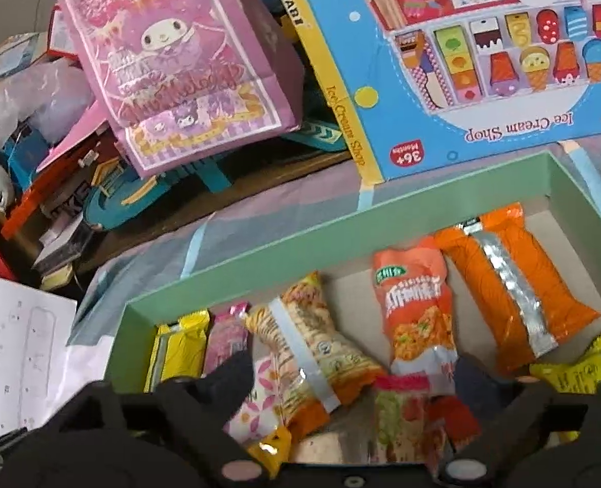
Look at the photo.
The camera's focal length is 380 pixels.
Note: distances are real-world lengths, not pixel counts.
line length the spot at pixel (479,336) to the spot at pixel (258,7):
0.35m.
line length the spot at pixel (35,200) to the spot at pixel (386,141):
0.55m.
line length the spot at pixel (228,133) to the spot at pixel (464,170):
0.24m.
